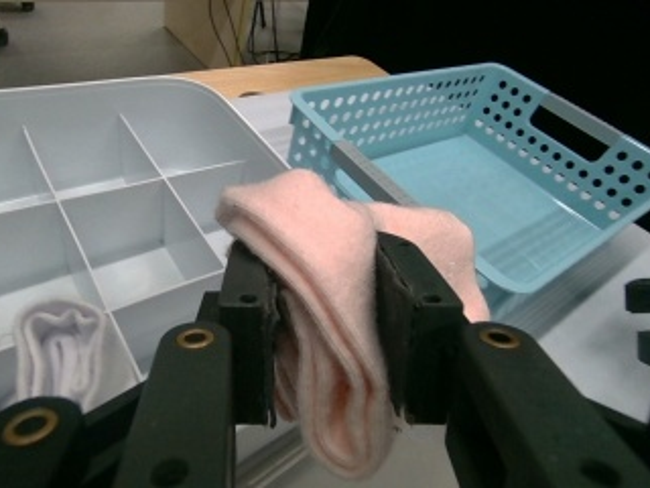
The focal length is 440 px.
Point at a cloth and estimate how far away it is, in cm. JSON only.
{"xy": [59, 328], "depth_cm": 16.6}
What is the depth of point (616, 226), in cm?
28.8
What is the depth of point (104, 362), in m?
0.162
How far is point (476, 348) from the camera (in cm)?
6.5
